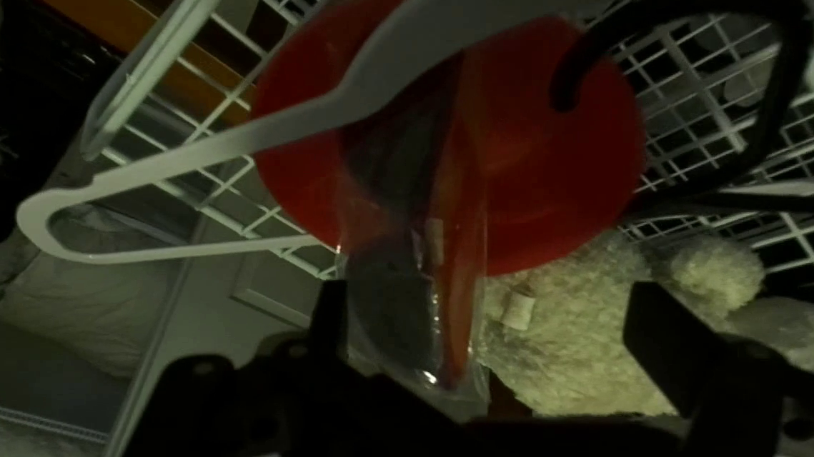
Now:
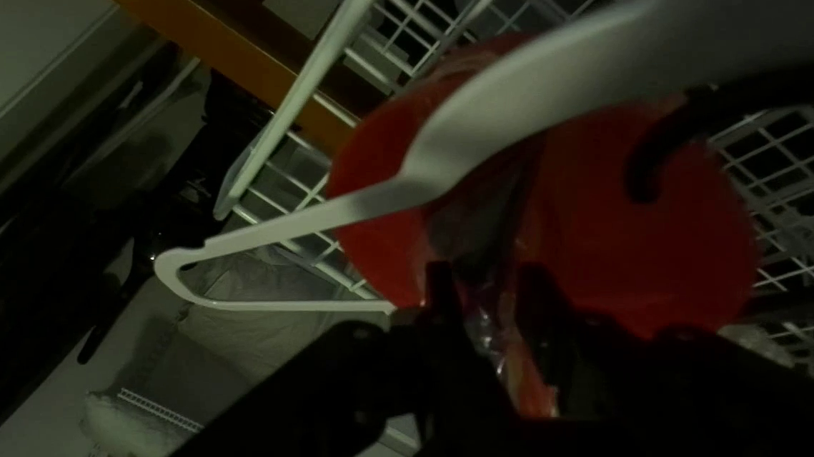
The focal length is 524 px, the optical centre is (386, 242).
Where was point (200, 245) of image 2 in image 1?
[85, 184]
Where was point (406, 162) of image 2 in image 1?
[347, 74]
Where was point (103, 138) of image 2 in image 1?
out of view
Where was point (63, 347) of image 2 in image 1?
out of view
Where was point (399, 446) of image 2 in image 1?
hidden
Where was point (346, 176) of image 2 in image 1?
[270, 94]
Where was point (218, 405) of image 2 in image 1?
[54, 392]
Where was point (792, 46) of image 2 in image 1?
out of view
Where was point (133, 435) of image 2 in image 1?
out of view
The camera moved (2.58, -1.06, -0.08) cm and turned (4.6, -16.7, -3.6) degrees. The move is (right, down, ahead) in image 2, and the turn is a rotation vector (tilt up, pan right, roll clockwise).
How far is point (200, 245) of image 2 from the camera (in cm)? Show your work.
In image 1: (85, 184)
Lens distortion: small
Without the rotation = (85, 184) rotated by (-4.6, 16.7, 3.6) degrees = (267, 218)
Parallax in x = 267 − 200 = 67 px
Pixels from centre = 267 − 386 = -119 px
Depth = (focal length × move right − pixels from centre × move ahead) ÷ parallax = (524 × 2.58 − (-119) × (-0.08)) ÷ 67 = (1351.92 − 9.52) ÷ 67 = 1342.4 ÷ 67 = 20.0 cm
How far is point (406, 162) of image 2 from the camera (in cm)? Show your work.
In image 1: (347, 74)
Lens distortion: small
Without the rotation = (347, 74) rotated by (-4.6, 16.7, 3.6) degrees = (510, 119)
Parallax in x = 510 − 406 = 104 px
Pixels from centre = 510 − 386 = 124 px
Depth = (focal length × move right − pixels from centre × move ahead) ÷ parallax = (524 × 2.58 − 124 × (-0.08)) ÷ 104 = (1351.92 − (-9.92)) ÷ 104 = 1361.84 ÷ 104 = 13.1 cm
